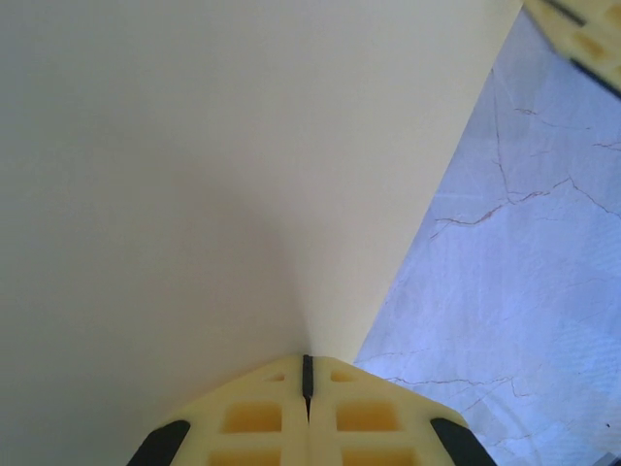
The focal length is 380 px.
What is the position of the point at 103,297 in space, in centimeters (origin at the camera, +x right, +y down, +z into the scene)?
(-3.4, 1.1, 6.3)

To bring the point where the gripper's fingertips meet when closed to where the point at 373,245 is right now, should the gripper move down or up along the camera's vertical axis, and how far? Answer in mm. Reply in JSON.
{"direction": "up", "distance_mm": 33}

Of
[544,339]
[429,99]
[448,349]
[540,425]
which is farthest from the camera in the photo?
[540,425]

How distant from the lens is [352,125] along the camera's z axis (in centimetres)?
7.9

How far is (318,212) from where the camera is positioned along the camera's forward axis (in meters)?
0.08

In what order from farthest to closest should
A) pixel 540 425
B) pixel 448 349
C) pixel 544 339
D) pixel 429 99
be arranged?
1. pixel 540 425
2. pixel 544 339
3. pixel 448 349
4. pixel 429 99

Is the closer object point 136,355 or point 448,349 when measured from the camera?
point 136,355

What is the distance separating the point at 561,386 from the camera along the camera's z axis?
20.1 cm

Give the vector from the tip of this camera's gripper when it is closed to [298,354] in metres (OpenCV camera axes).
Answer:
(-0.002, -0.006, -0.001)

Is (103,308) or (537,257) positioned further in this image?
(537,257)

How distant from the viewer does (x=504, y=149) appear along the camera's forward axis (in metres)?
0.11

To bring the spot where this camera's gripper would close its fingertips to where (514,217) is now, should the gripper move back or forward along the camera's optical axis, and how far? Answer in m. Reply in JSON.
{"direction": "forward", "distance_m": 0.031}

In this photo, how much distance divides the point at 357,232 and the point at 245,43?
46 mm

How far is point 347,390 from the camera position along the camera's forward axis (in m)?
0.07

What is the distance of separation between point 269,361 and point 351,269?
0.03 m

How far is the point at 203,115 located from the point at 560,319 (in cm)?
18.1

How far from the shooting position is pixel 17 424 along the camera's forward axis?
2.47 inches

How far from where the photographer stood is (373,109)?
0.08 meters

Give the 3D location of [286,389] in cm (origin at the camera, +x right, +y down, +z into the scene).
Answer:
(-0.4, 3.0, 7.3)

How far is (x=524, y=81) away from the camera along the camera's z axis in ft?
0.34

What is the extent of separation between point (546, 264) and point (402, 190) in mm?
91

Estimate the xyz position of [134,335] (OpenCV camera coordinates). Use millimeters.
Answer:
(-31, 18, 68)

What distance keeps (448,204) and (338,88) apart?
1.89 inches

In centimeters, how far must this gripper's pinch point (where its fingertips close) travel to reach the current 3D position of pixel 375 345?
2.4

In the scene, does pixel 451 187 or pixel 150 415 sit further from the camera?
pixel 451 187

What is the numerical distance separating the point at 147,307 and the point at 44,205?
24 mm

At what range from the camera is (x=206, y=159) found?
65mm
